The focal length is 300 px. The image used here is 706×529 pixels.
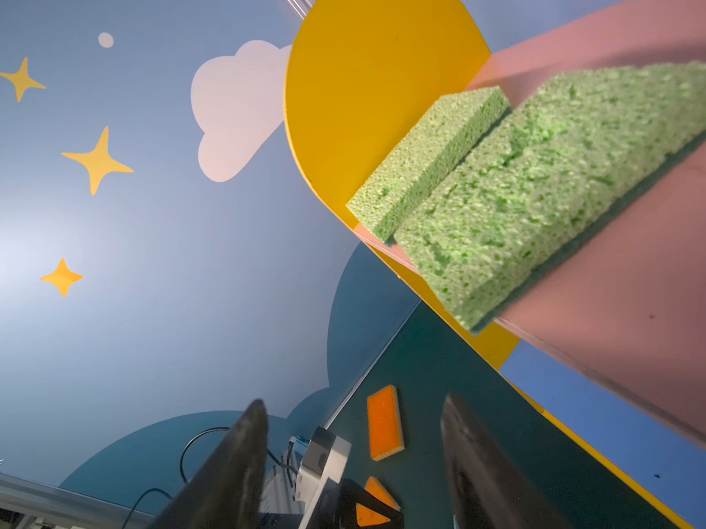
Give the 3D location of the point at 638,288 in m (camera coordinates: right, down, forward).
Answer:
(0.088, 0.007, 0.094)

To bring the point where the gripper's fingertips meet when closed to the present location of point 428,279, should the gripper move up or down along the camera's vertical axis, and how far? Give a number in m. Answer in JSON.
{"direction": "up", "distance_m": 0.038}

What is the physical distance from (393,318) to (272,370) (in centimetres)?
33.6

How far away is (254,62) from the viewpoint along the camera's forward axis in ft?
1.802

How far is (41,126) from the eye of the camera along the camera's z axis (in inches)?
18.73

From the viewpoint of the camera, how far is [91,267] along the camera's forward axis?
55.6 cm

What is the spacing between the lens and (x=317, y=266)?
711mm

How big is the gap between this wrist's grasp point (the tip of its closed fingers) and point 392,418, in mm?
583

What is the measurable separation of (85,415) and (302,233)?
0.569m

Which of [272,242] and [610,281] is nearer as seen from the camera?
[610,281]

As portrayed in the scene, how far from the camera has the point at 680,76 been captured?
0.099 meters

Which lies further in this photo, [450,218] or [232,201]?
[232,201]

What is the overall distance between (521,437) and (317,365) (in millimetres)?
473

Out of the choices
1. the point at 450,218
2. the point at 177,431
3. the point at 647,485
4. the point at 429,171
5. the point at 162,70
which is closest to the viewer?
the point at 450,218

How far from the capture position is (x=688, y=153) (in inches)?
3.97

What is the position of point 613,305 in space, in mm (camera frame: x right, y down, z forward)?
(83, 12, 97)

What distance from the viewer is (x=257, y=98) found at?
0.569m

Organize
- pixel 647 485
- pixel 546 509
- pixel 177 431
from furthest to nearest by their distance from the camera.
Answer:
pixel 177 431 > pixel 647 485 > pixel 546 509

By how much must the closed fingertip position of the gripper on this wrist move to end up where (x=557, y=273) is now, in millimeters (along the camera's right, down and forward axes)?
(79, -41, 16)

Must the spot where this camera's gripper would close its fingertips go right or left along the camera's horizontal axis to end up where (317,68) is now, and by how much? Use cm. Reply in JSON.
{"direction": "left", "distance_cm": 2.5}

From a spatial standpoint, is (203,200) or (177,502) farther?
(203,200)

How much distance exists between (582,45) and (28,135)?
75.0cm

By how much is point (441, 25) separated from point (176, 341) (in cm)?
70.3

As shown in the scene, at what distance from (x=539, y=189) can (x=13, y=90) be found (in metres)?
0.743

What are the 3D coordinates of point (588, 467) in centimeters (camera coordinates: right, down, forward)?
(29.4, 23.7, 39.2)

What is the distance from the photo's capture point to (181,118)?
1.759 ft

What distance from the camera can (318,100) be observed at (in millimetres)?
222
